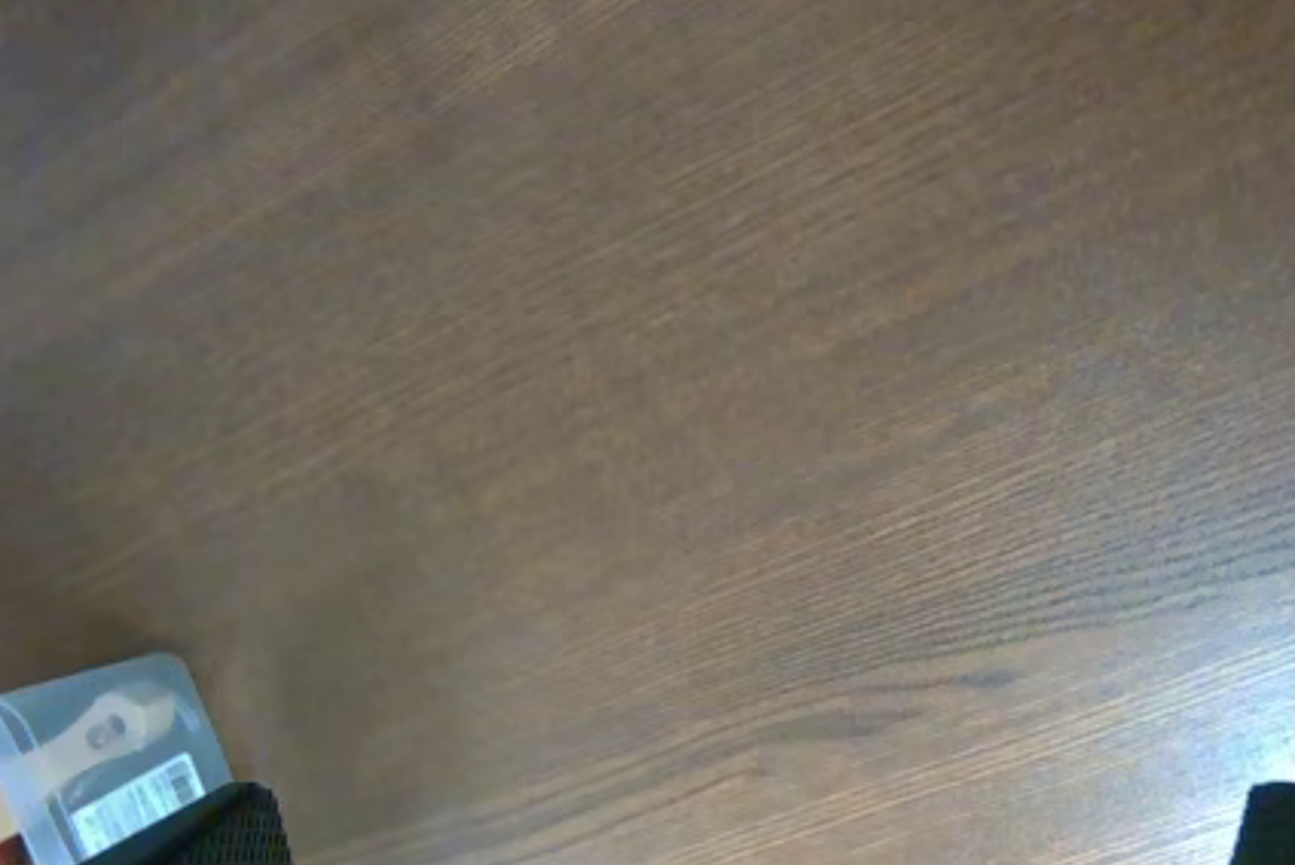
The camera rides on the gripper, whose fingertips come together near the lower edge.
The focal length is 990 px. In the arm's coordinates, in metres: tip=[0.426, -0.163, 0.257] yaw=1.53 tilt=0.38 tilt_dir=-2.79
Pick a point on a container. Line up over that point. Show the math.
Container: at (96, 744)
Where the gripper would land: (867, 510)
Offset right in the picture ~ -0.266 m
Offset up in the picture ~ -0.082 m
Picture right, in the arm's axes = (cos(yaw), sin(yaw)) = (cos(1.53), sin(1.53)) = (0.041, 0.999)
Picture up, in the arm's axes = (-sin(yaw), cos(yaw)) = (-0.999, 0.041)
Move = offset right * picture right + offset up * picture up = -0.266 * (0.041, 0.999) + (-0.082) * (-0.999, 0.041) = (0.071, -0.269) m
New position = tip + move = (0.426, -0.163) + (0.071, -0.269) = (0.497, -0.432) m
Distance to move = sqrt(0.071**2 + (-0.269)**2) = 0.278 m
Lined up before the move (within 0.02 m)? 0.278 >= 0.02, so no
